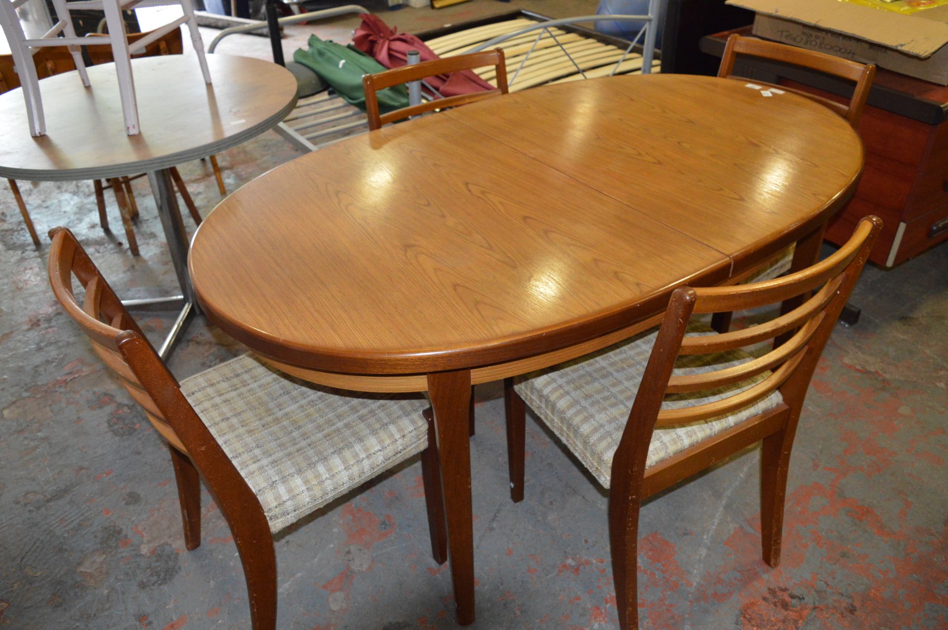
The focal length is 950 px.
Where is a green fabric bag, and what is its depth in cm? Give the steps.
Location: (349, 73)
Edge pixels: (297, 48), (407, 106)
Span in pixels = sqrt((407 - 297)^2 + (106 - 48)^2) = 124 px
True span: about 48.9 cm
Depth = focal length * true span / span in pixels = 950 * 48.9 / 124 = 374.6 cm
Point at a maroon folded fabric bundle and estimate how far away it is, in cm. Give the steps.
Location: (399, 50)
Edge pixels: (357, 28), (491, 89)
Span in pixels = sqrt((491 - 357)^2 + (89 - 28)^2) = 147 px
True span: about 58.8 cm
Depth = focal length * true span / span in pixels = 950 * 58.8 / 147 = 380.0 cm
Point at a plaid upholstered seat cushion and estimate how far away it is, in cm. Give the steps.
Location: (612, 398)
Edge pixels: (530, 407), (778, 392)
Span in pixels = sqrt((778 - 530)^2 + (407 - 392)^2) = 248 px
True span: about 46.2 cm
Depth = focal length * true span / span in pixels = 950 * 46.2 / 248 = 177.0 cm
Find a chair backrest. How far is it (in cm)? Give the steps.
Location: (774, 362)
Edge pixels: (613, 466), (881, 227)
Span in pixels = sqrt((881 - 613)^2 + (466 - 227)^2) = 359 px
True span: about 58.0 cm
Depth = focal length * true span / span in pixels = 950 * 58.0 / 359 = 153.5 cm
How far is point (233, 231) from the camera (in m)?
1.795
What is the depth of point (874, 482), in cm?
211.8
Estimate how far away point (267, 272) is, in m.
1.676
